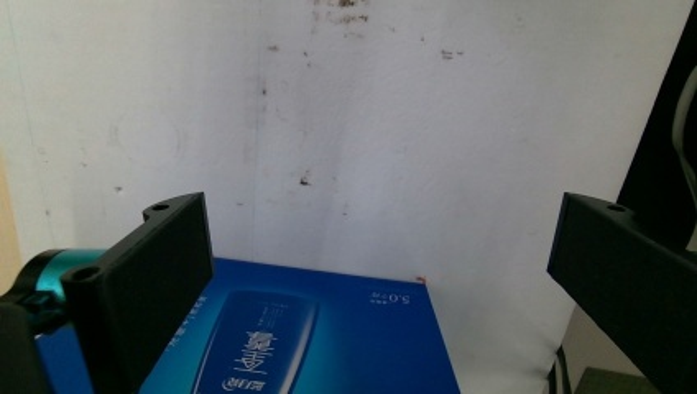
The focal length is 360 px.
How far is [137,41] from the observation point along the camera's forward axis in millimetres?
257

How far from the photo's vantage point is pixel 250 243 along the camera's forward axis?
309 millimetres

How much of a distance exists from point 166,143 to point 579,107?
12.64 inches

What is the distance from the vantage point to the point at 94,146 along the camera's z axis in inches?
11.15

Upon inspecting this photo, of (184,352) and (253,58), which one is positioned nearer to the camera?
(184,352)

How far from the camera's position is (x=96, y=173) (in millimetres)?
290

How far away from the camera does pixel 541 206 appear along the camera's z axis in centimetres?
29.6

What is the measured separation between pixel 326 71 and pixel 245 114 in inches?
2.74

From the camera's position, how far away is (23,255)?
31.5 cm

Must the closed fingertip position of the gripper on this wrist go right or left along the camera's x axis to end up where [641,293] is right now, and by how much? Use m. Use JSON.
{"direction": "right", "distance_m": 0.048}

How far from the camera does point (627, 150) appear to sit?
28.0 cm

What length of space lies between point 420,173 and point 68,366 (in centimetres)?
25.2

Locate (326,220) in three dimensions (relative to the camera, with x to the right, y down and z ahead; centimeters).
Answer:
(-1.9, 2.0, 30.1)

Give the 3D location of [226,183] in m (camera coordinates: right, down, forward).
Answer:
(-0.100, -0.012, 0.291)

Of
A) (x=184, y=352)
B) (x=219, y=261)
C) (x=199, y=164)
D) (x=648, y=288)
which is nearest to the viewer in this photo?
(x=648, y=288)

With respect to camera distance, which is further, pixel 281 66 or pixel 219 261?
pixel 219 261

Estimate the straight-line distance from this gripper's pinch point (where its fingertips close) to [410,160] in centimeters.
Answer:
18.0

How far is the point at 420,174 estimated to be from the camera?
288 mm

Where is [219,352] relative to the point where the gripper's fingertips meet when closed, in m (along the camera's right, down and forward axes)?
(-0.087, 0.090, 0.100)

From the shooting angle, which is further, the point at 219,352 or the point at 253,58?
the point at 253,58

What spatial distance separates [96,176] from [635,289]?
0.346 metres

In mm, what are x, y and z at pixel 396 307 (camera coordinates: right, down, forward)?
(38, 87, 279)

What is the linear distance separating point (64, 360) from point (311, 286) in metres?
0.159

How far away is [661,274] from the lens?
65mm

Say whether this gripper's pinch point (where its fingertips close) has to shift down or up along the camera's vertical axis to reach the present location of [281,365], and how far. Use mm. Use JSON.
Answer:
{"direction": "down", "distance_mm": 97}

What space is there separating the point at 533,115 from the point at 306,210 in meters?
0.194

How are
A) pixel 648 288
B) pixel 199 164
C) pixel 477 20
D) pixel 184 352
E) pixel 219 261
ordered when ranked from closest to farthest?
pixel 648 288 < pixel 184 352 < pixel 477 20 < pixel 199 164 < pixel 219 261
